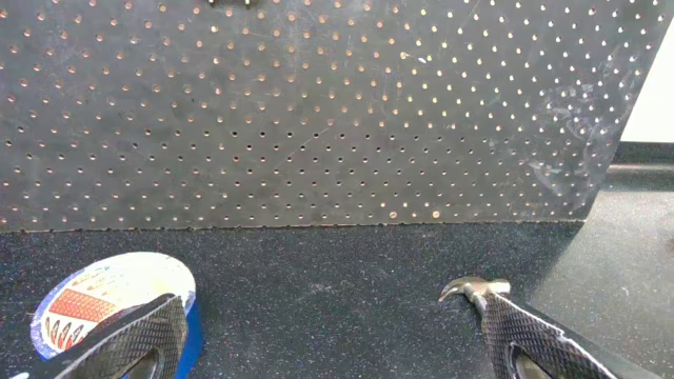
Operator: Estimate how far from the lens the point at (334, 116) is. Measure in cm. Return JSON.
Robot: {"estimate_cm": 32.7}
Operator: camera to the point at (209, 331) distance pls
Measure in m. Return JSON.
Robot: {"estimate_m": 0.259}
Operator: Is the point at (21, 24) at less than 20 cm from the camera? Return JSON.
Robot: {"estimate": false}
